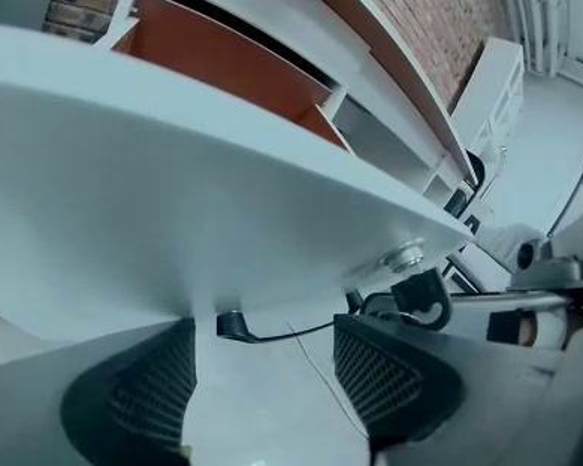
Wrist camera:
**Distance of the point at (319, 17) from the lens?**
0.205 metres

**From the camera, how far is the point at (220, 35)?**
0.188 metres

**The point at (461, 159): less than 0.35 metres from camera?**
Nope

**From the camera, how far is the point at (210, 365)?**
0.472 metres

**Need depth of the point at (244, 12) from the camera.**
0.171 metres

